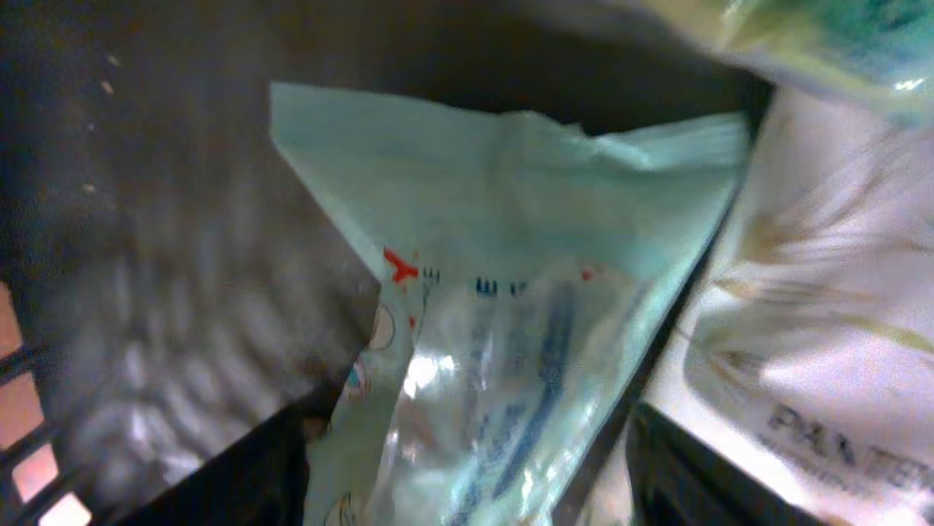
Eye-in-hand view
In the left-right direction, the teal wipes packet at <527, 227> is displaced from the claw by 0.5 inches right.
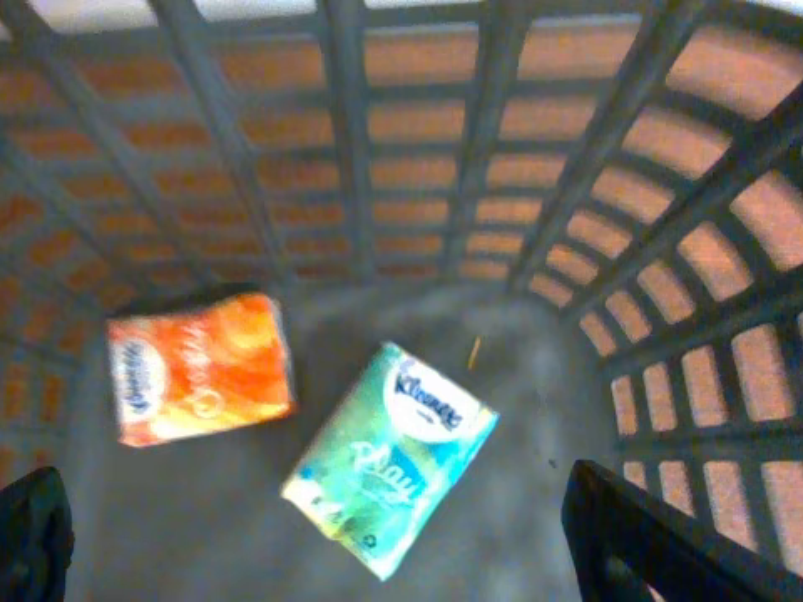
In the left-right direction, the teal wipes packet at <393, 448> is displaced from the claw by 1.1 inches right.
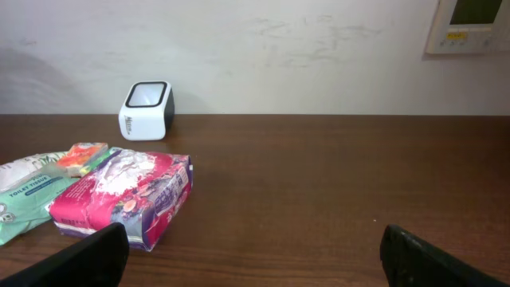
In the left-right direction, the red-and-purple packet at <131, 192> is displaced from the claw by 5.5 inches left.
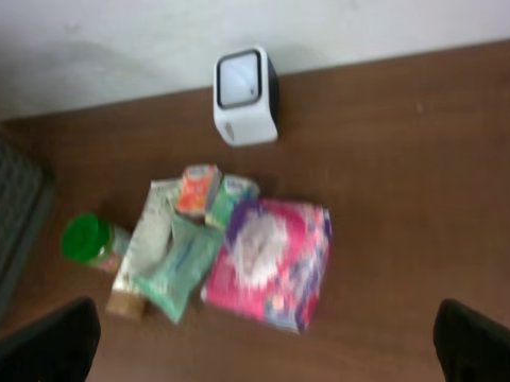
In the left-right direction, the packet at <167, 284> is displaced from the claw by 4.9 inches left.
